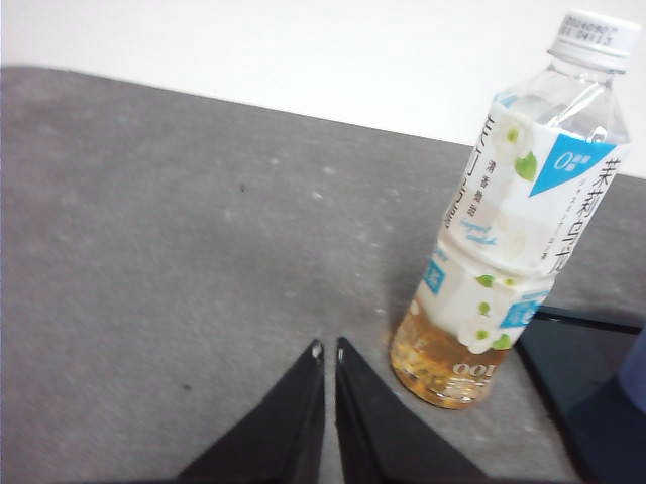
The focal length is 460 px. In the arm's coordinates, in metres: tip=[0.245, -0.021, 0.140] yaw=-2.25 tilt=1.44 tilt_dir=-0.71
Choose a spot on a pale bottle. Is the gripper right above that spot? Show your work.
Pale bottle: at (508, 222)
Spot straight below the gripper: below the picture
Gap right in the picture ≈ 0.079 m
Gap up in the picture ≈ 0.093 m
Picture right, in the arm's axes = (cos(yaw), sin(yaw)) = (cos(-2.25), sin(-2.25)) = (-0.628, -0.778)
Picture up, in the arm's axes = (-sin(yaw), cos(yaw)) = (0.778, -0.628)
Move = gap right * picture right + gap up * picture up = 0.079 * (-0.628, -0.778) + 0.093 * (0.778, -0.628) = (0.023, -0.120) m
Goal = tip + move = (0.245, -0.021) + (0.023, -0.120) = (0.268, -0.141) m
Length of the move = sqrt(0.023^2 + (-0.120)^2) = 0.122 m
Lined up (within 0.02 m)? 0.122 >= 0.02, so no
